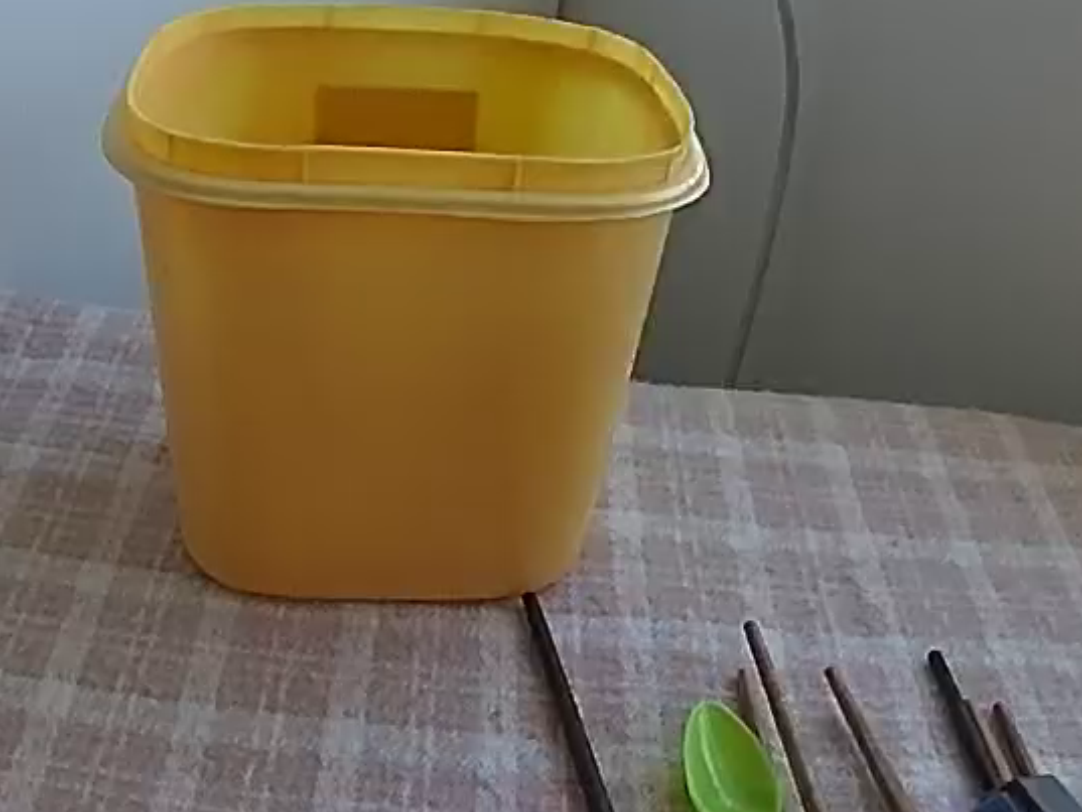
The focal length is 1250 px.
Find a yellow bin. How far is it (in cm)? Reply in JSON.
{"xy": [403, 222], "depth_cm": 26.6}
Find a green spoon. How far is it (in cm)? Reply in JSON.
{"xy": [728, 768], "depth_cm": 29.2}
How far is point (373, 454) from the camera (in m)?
0.311
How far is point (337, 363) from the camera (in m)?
0.291
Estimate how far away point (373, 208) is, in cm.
26.1
